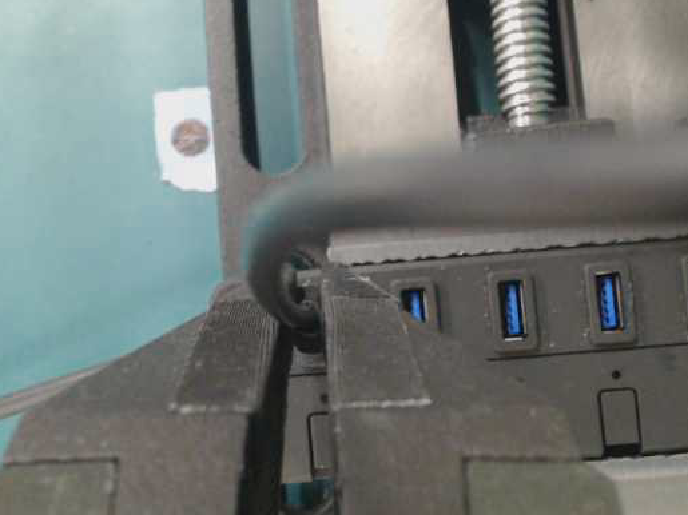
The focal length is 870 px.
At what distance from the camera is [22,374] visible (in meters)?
0.244

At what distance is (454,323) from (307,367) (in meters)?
0.034

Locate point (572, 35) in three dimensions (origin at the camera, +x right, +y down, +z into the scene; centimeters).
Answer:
(5.8, -5.6, 22.3)

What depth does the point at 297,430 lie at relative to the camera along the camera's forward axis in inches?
7.49

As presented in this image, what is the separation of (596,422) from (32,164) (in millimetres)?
169

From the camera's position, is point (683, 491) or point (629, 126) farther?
point (629, 126)

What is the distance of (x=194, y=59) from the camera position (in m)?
0.252

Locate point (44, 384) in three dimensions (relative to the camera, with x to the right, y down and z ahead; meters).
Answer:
(-0.072, 0.031, 0.208)

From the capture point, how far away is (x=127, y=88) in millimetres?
251

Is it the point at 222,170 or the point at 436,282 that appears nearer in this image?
the point at 436,282

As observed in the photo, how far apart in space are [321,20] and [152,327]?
0.096 meters

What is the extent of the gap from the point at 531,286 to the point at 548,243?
0.035 ft

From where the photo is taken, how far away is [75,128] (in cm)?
25.0

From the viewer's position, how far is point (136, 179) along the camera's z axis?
0.816 ft

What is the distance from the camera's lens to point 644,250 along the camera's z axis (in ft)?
0.621

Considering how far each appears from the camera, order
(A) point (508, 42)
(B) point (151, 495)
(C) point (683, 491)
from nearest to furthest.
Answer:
(B) point (151, 495)
(C) point (683, 491)
(A) point (508, 42)

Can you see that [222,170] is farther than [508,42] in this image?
Yes

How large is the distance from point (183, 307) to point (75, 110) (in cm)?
6.6

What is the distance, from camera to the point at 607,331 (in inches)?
7.33

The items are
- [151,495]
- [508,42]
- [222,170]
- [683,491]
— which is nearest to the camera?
[151,495]

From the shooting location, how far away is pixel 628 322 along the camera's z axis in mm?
186

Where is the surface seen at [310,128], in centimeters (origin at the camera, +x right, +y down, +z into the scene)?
(-0.9, -3.5, 23.9)

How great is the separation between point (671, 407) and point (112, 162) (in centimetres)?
16.2
